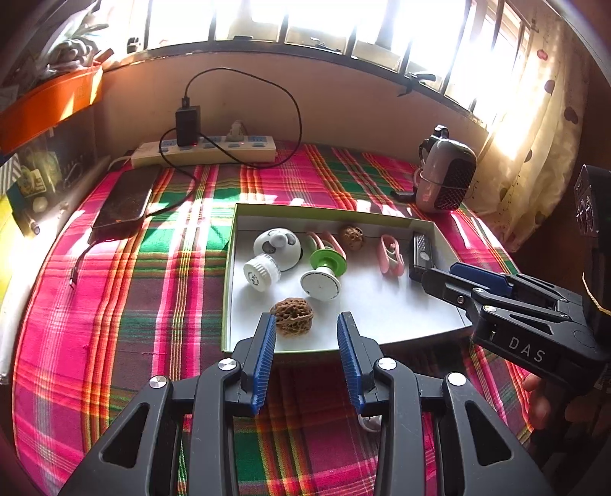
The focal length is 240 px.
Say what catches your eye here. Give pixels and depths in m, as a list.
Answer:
- white cap [260, 273]: 0.176 m
- phone [124, 200]: 0.227 m
- panda-faced ball [277, 248]: 0.207 m
- green-and-white spool [323, 273]: 0.177 m
- black remote [420, 254]: 0.238 m
- green-edged white box [229, 267]: 0.173 m

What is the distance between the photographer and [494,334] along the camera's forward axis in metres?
0.081

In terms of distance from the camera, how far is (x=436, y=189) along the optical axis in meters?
0.314

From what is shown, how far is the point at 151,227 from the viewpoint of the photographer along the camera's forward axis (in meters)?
0.222

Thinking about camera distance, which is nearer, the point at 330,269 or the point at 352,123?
the point at 330,269

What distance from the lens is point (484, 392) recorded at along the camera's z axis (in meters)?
0.155

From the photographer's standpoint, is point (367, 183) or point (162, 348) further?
point (367, 183)

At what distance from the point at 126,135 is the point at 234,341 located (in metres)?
0.494

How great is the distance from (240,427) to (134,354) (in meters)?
0.096

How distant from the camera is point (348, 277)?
8.86 inches

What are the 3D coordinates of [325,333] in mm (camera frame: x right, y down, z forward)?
(16, 59, 180)

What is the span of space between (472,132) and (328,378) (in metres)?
0.765

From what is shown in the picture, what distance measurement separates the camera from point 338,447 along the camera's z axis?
12.1cm

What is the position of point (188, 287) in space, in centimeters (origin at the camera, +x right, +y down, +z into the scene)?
(-10.1, 2.5, 18.5)

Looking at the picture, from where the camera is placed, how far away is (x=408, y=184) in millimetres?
434

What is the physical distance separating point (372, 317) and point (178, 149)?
0.374 meters

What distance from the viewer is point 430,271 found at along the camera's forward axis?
0.490 ft

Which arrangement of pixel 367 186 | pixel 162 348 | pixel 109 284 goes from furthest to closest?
pixel 367 186, pixel 109 284, pixel 162 348
